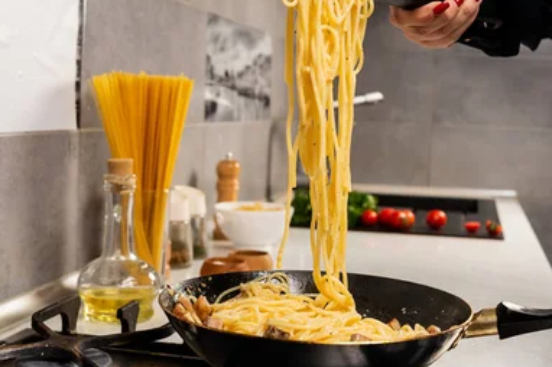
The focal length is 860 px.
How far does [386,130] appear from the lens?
3.63m

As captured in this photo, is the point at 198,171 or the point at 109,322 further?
the point at 198,171

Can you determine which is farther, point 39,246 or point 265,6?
point 265,6

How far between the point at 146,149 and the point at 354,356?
70cm

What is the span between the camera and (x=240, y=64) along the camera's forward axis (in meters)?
2.38

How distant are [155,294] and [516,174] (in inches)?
103

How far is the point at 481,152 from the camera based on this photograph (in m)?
3.58

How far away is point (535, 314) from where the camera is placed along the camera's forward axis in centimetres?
90

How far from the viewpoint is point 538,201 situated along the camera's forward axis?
11.7 ft

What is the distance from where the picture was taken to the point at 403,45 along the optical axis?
356cm

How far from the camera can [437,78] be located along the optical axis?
3.56m

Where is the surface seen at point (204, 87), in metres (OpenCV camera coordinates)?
(-0.18, -0.24, 2.10)

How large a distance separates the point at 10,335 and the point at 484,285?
0.90 m

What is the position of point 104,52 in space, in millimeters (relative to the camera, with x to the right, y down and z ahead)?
(-302, -231, 1503)

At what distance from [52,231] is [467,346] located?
0.67m

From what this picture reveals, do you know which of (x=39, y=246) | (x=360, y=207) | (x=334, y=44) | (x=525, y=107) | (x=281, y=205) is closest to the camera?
(x=334, y=44)

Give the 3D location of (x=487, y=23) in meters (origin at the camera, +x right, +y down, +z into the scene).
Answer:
(0.36, -0.27, 1.43)

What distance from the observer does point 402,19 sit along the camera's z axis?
122 cm

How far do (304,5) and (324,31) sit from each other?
5cm

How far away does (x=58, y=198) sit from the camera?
1.38 meters

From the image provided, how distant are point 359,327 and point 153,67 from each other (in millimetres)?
916

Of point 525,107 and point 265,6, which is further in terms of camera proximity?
point 525,107

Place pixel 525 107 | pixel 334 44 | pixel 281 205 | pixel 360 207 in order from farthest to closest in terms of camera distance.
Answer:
pixel 525 107 → pixel 360 207 → pixel 281 205 → pixel 334 44
